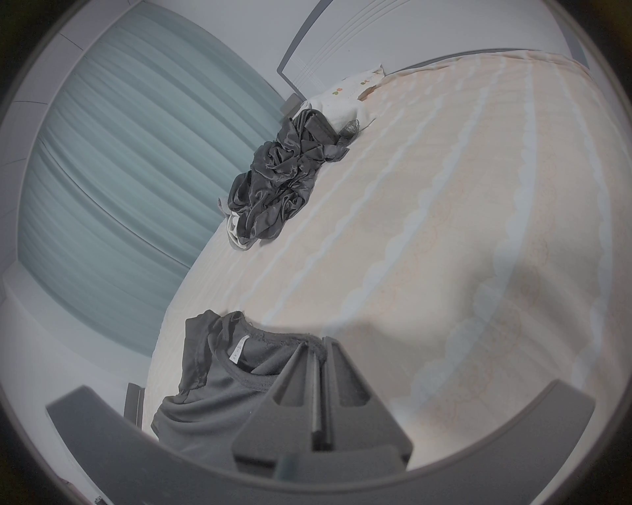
What distance is point <246, 132> from the camera at?
=> Point <246, 132> sits about 117.5 cm away.
From this vantage point, how far off is point <448, 328>?
=> I'd estimate 7.8 cm.
What is the distance between the camera and point <426, 189>?
=> 13.8 cm from the camera.
How far off is point <408, 302> from whoever took this picture?
=> That's 10.3 cm.
Which of point <192, 383> and point <188, 156> is at the front, depth-wise?
=> Point <192, 383> is closest.
Could you estimate how far point <300, 298> is from the camera?
=> Point <300, 298> sits about 17.4 cm away.
